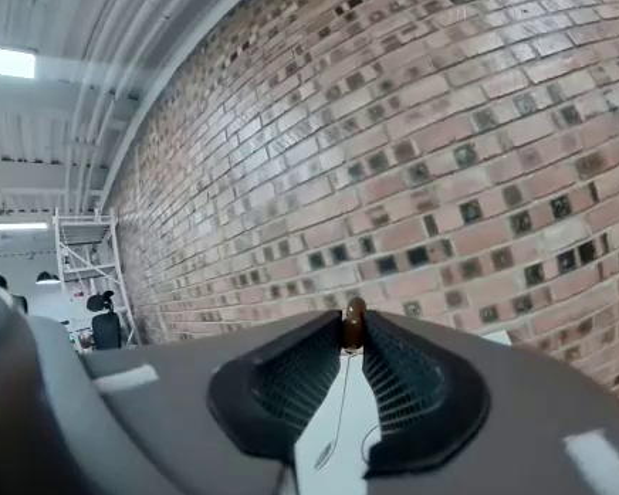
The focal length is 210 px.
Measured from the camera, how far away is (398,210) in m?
0.450

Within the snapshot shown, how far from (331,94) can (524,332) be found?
77.7 cm

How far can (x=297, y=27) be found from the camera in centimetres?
51.4

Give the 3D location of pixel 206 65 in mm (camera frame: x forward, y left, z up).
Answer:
(814, 564, 860)

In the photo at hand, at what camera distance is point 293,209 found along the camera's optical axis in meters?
0.614

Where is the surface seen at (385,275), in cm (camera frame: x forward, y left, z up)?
(49.5, -17.9, -7.2)

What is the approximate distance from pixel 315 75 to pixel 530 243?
0.708 m

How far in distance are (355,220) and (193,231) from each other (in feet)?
2.511

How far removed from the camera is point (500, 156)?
0.996ft

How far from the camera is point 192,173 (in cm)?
90.6

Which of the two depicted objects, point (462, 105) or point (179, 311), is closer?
point (462, 105)

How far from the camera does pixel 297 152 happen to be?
0.577m

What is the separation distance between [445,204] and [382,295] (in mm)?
263

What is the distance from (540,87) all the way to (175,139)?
1.469 meters

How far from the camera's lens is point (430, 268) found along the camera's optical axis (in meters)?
0.432

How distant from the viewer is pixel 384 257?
1.604 ft

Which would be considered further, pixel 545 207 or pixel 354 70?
pixel 354 70

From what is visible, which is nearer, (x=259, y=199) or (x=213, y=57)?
(x=259, y=199)

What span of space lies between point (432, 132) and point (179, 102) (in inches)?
50.69

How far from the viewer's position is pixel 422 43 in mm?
329

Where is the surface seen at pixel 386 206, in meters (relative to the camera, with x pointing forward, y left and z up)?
(0.463, -0.177, 0.093)

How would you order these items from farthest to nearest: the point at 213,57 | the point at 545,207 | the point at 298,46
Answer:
the point at 213,57
the point at 298,46
the point at 545,207

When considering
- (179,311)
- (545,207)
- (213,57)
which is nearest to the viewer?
(545,207)
